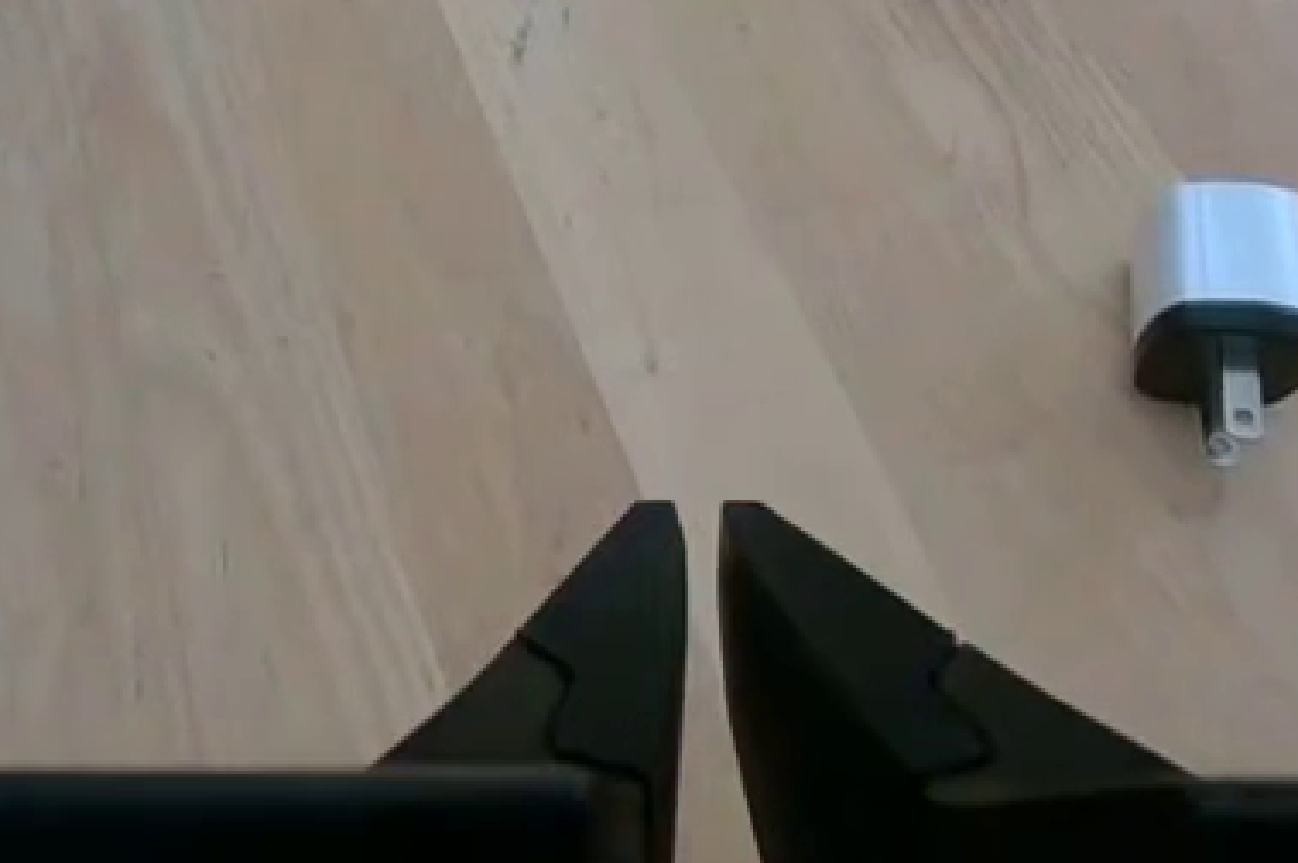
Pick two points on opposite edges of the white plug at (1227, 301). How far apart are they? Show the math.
True size ≈ 5.3 cm
Opposite edges: (1227, 179), (1227, 460)
Size in pixels = 460 - 179 = 281 px
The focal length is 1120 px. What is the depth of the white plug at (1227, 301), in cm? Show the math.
Distance = focal length × true size / size in pixels = 1120 × 5.3 / 281 = 21.1 cm
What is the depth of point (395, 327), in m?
0.241
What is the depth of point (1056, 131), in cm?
25.4
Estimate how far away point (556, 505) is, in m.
0.220
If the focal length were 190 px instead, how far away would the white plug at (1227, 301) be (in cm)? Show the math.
Distance = focal length × true size / size in pixels = 190 × 5.3 / 281 = 3.6 cm
